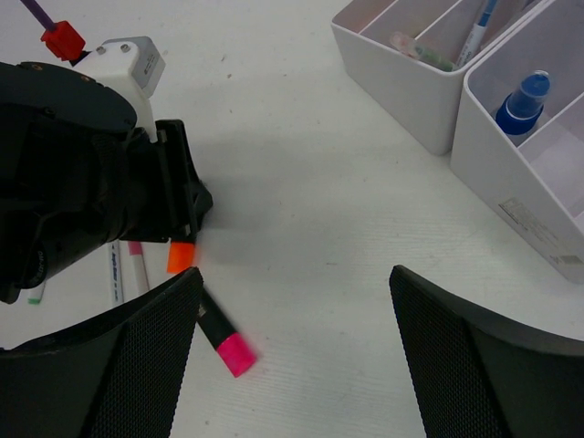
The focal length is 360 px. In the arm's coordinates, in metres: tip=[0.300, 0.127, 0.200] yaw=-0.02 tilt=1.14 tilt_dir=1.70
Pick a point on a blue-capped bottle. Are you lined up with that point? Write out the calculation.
Blue-capped bottle: pixel (520, 111)
Going straight down, the gripper lands at: (366, 292)
Gap right in the image ≈ 0.112 m
Gap up in the image ≈ 0.093 m
Image right, in the arm's axes = (cos(yaw), sin(yaw)) = (cos(-0.02), sin(-0.02)) = (1.000, -0.020)
Image up, in the arm's axes = (-sin(yaw), cos(yaw)) = (0.020, 1.000)
Move = gap right × image right + gap up × image up = 0.112 × (1.000, -0.020) + 0.093 × (0.020, 1.000) = (0.114, 0.091) m
Goal = tip + move = (0.300, 0.127) + (0.114, 0.091) = (0.414, 0.218) m
Length of the move = √(0.114² + 0.091²) = 0.146 m
Lined up (within 0.02 m)? 0.146 ≥ 0.02, so no
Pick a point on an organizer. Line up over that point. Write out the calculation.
Organizer: pixel (532, 182)
Going straight down, the gripper lands at: (366, 292)
Gap right in the image ≈ 0.118 m
Gap up in the image ≈ 0.057 m
Image right, in the arm's axes = (cos(yaw), sin(yaw)) = (cos(-0.02), sin(-0.02)) = (1.000, -0.020)
Image up, in the arm's axes = (-sin(yaw), cos(yaw)) = (0.020, 1.000)
Move = gap right × image right + gap up × image up = 0.118 × (1.000, -0.020) + 0.057 × (0.020, 1.000) = (0.119, 0.055) m
Goal = tip + move = (0.300, 0.127) + (0.119, 0.055) = (0.419, 0.182) m
Length of the move = √(0.119² + 0.055²) = 0.131 m
Lined up to begin with (within 0.02 m)? 0.131 ≥ 0.02, so no
